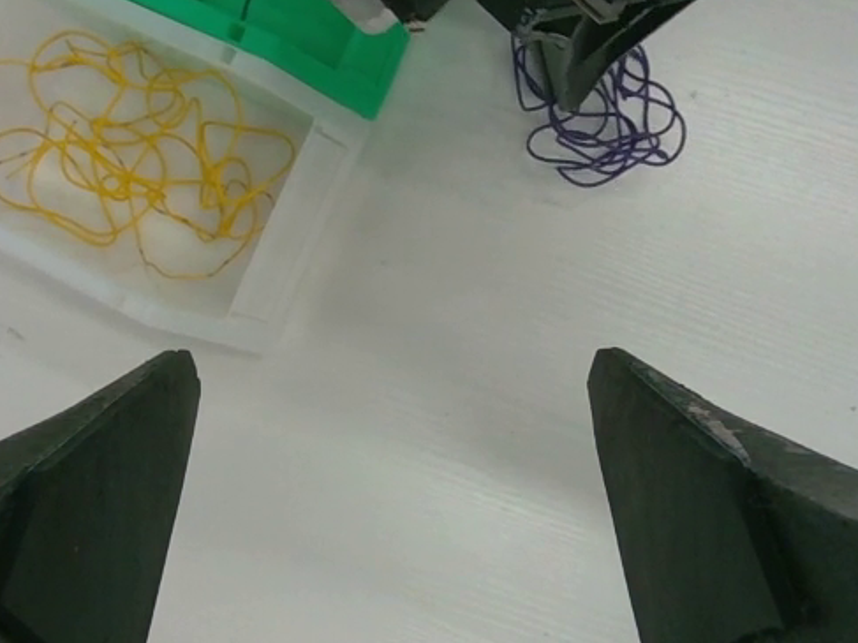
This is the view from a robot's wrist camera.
Check: the green tray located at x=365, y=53 lies to the left of the end effector? True or false?
True.
How far forward until the jaws are level with the green tray (inches)?
8.4 inches.
